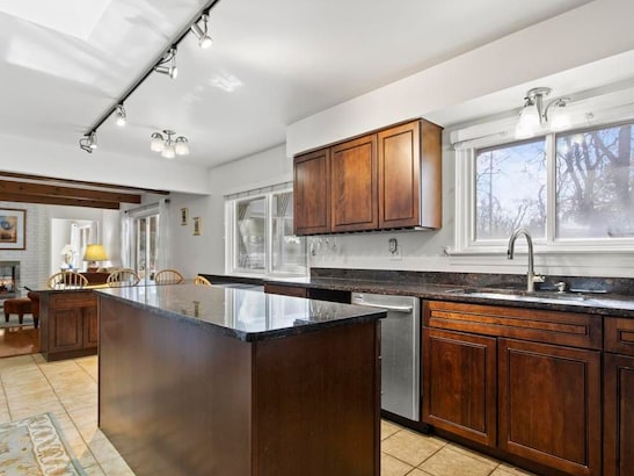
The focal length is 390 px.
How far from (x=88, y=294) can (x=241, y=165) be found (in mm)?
2338

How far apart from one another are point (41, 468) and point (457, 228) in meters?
2.91

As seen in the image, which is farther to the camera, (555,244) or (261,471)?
(555,244)

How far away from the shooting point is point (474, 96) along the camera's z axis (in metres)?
2.44

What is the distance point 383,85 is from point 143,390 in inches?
100

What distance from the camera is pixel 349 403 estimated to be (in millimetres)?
1455

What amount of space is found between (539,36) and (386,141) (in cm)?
114

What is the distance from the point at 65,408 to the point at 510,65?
3756 millimetres

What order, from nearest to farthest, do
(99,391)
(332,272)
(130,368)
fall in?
(130,368), (99,391), (332,272)

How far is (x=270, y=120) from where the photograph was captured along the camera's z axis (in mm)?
3762

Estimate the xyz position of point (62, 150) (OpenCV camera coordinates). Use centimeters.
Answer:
(-289, -99, 453)

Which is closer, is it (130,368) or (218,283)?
(130,368)

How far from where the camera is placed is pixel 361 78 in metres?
2.86

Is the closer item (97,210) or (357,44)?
(357,44)

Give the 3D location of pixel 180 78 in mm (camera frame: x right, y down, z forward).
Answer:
(-982, -1146, 2860)

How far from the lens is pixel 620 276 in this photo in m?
2.16

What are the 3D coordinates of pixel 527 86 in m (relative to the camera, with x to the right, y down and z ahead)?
(1.21, -0.87, 2.25)

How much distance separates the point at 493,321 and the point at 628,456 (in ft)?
2.51

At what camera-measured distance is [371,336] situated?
1.54 metres

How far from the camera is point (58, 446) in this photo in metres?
2.30

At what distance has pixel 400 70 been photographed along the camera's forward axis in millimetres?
2726

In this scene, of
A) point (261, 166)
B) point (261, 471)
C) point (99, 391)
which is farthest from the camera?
point (261, 166)

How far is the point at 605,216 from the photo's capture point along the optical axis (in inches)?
90.0
